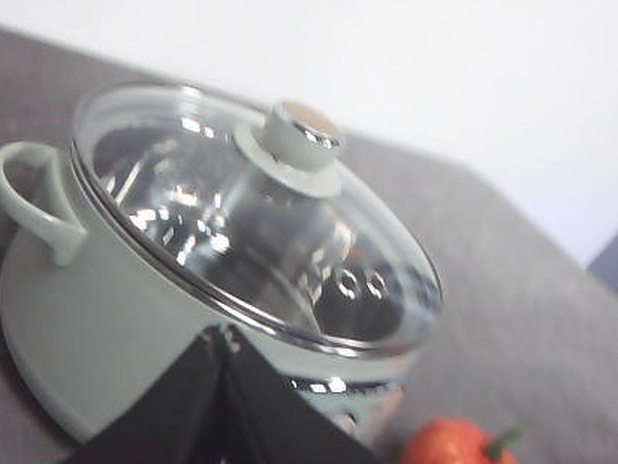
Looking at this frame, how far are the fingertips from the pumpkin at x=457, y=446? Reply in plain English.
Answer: Right now, the pumpkin at x=457, y=446 is 37.4 cm from the gripper tips.
